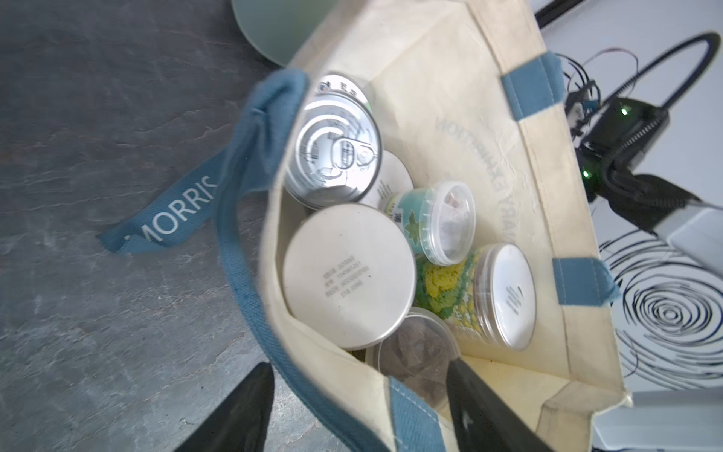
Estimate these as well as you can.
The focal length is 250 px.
The blue strap at <533, 83>: still ahead of the fingertips after they advance 5 inches in the direction they face? True or false? true
Side offset from my fingertips to the blue strap at <533, 83> (inches)? Tell me briefly. For the blue strap at <533, 83>: 5.3 inches to the right.
